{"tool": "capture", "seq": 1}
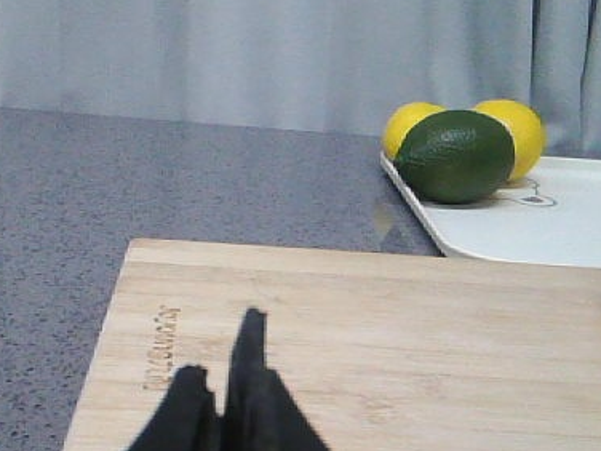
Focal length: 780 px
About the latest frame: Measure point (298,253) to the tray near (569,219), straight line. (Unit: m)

0.253

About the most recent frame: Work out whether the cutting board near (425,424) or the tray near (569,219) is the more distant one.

tray

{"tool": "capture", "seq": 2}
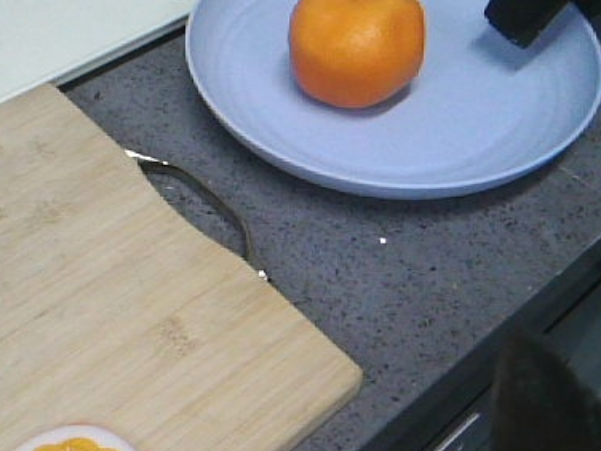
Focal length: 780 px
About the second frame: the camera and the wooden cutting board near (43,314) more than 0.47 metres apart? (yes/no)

No.

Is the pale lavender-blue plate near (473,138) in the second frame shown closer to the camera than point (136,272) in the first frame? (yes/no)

No.

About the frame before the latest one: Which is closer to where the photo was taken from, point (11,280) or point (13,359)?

point (13,359)

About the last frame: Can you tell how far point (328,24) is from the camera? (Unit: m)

0.405

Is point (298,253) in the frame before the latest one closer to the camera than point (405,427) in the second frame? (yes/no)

No.

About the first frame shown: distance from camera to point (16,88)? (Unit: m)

0.743

